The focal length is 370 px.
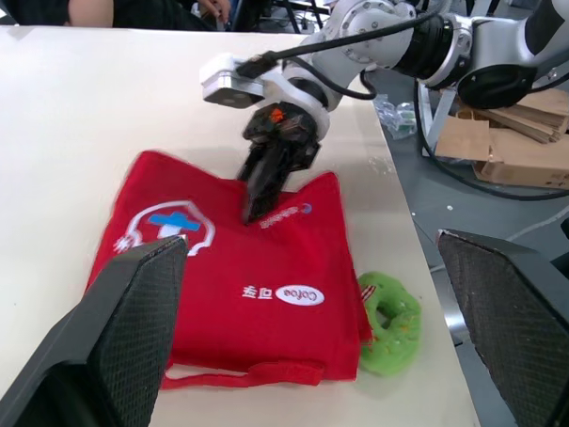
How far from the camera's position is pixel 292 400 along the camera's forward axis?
0.767 ft

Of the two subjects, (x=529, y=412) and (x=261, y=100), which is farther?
(x=261, y=100)

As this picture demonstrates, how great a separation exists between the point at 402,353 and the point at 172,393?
0.154 m

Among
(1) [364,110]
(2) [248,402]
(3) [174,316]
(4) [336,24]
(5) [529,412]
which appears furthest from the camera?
(1) [364,110]

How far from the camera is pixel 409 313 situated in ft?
0.911

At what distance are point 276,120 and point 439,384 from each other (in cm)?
22.7

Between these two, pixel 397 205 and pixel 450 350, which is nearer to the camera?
pixel 450 350

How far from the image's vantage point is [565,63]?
31.3cm

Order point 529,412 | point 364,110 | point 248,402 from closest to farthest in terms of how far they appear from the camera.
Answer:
point 529,412
point 248,402
point 364,110

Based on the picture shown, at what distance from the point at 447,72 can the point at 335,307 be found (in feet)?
0.774

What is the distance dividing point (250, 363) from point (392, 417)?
3.80 inches

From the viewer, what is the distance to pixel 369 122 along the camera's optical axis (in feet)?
1.515

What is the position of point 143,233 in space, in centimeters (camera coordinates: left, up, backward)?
(10.0, -1.4, -26.1)

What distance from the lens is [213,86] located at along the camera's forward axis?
0.934 feet

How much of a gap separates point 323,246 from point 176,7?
0.863 m

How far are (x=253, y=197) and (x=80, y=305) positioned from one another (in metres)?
0.240

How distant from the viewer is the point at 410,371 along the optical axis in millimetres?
253

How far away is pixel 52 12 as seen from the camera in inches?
31.42

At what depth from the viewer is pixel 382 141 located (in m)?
0.437

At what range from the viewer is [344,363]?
0.225 metres

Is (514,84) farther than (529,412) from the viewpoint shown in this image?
Yes

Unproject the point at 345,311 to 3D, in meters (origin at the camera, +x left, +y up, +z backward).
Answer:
(-0.040, -0.064, -0.242)

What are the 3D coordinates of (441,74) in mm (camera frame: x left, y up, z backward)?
(-142, 125, -331)
